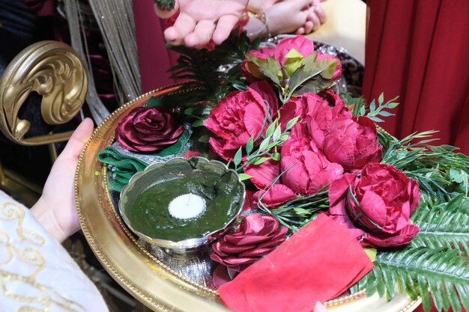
A string stretched from the white tealight candle at <186, 206> to the crimson peony at <376, 205> would measure 7.2 inches.
Based on the photo, the length of the white tealight candle at <186, 206> is estimated at 1.5 inches.
The camera is separated from the crimson peony at <376, 205> by 24.7 inches.
Seen from the camera, the white tealight candle at <186, 206> lies at a depth of 26.6 inches.
The real width of the crimson peony at <376, 205> is roughly 3.6 inches.
